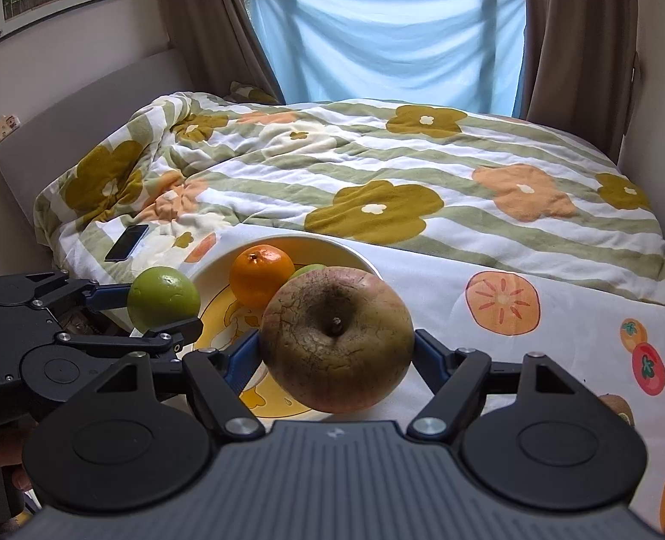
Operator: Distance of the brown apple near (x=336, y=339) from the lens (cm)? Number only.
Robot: 11.8
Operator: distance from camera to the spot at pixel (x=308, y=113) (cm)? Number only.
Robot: 108.7
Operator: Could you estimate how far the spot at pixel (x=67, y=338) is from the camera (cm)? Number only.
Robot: 11.8
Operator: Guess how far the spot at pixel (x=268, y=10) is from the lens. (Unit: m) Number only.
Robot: 1.168
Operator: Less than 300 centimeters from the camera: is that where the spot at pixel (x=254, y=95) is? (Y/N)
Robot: Y
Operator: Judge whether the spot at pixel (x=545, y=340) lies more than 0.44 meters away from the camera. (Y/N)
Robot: N
